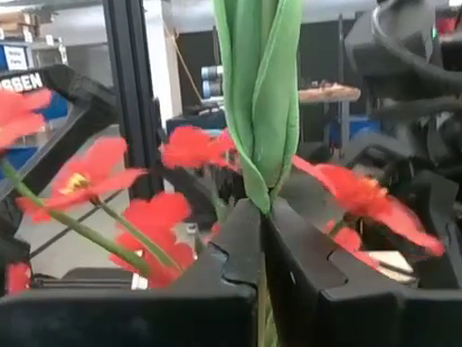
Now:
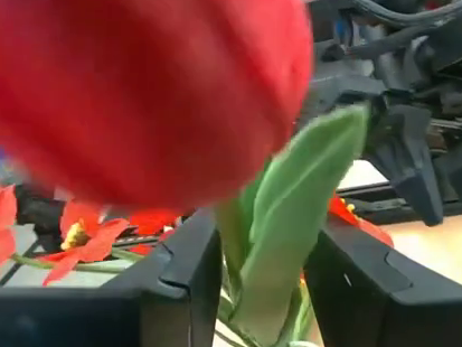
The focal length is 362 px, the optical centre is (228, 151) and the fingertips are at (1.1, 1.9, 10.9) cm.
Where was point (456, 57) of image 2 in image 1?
out of view
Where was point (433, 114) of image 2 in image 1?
[458, 192]
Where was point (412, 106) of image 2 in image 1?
[440, 176]
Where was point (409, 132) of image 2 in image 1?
[435, 205]
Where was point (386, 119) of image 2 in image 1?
[408, 188]
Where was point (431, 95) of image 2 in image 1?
[455, 173]
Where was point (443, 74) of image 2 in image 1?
out of view
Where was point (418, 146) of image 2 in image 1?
[444, 221]
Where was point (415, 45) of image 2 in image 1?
[440, 122]
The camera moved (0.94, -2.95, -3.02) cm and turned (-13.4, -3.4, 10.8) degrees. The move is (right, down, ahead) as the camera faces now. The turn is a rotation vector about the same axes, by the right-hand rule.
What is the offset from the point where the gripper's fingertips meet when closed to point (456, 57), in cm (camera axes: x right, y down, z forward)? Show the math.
In image 1: out of view, so can't triangulate
Depth by eye ≈ 23.9 cm
Right of the camera = (x − centre x) × depth ÷ focal length = (456 − 228) × 23.9 ÷ 362 = 15.1 cm
Down from the camera = (y − centre y) × depth ÷ focal length = (57 − 151) × 23.9 ÷ 362 = -6.2 cm
Offset = (right, down, depth) − fingertips = (15.1, -6.2, 23.9) − (1.1, 1.9, 10.9) = (14.0, -8.1, 13.0) cm
Between the fingers? no
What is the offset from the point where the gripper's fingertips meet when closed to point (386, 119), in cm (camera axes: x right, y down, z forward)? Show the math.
In image 1: (408, 188)
Lens distortion: small
With the camera's turn undone = (408, 188) rotated by (13.4, 3.4, -10.8) degrees = (434, 65)
Shift in y = 65 − 119 = -54 px
Pixels from centre = 65 − 151 = -86 px
Depth = (focal length × move down − pixels from centre × move ahead) ÷ shift = (362 × (-2.95) − (-86) × (-3.02)) ÷ (-54) = (-1067.9 − 259.72) ÷ (-54) = -1327.62 ÷ (-54) = 24.6 cm
Right of the camera = (x − centre x) × depth ÷ focal length = (386 − 228) × 24.6 ÷ 362 = 10.7 cm
Down from the camera = (y − centre y) × depth ÷ focal length = (119 − 151) × 24.6 ÷ 362 = -2.2 cm
Offset = (right, down, depth) − fingertips = (10.7, -2.2, 24.6) − (1.1, 1.9, 10.9) = (9.6, -4.1, 13.7) cm
Between the fingers? no
